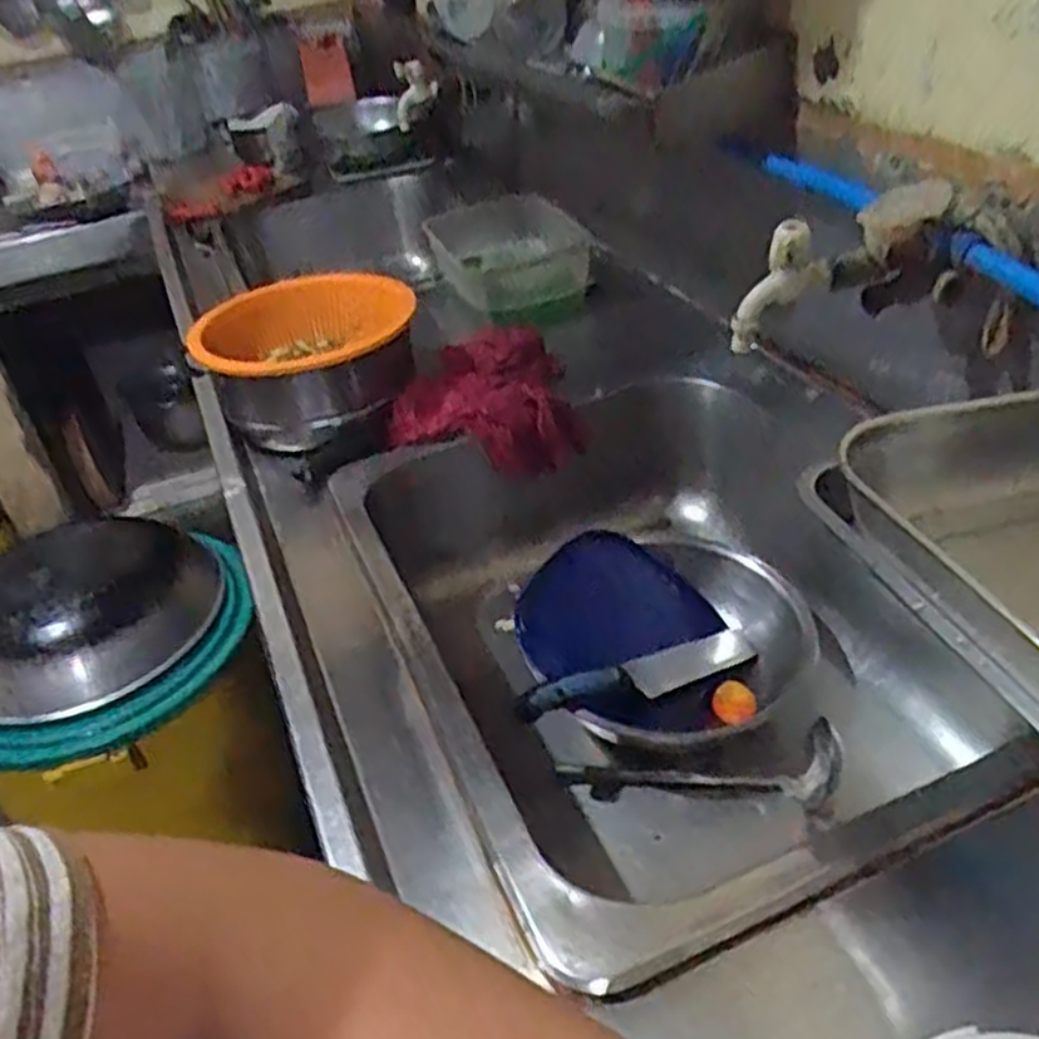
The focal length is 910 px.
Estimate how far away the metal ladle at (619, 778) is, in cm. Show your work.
Edges: (568, 784), (839, 736)
Physical size across the line of sight ≈ 24.6 cm
Size in pixels = sqrt((839 - 568)^2 + (784 - 736)^2) = 275 px
Distance = focal length * physical size / size in pixels = 910 * 24.6 / 275 = 81.4 cm
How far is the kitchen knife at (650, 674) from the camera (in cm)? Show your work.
Edges: (518, 715), (752, 647)
Physical size across the line of sight ≈ 23.2 cm
Size in pixels = sqrt((752 - 518)^2 + (715 - 647)^2) = 244 px
Distance = focal length * physical size / size in pixels = 910 * 23.2 / 244 = 86.5 cm
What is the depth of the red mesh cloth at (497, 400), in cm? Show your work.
Edges: (388, 431), (583, 431)
Physical size across the line of sight ≈ 23.9 cm
Size in pixels = 583 - 388 = 195 px
Distance = focal length * physical size / size in pixels = 910 * 23.9 / 195 = 111.5 cm
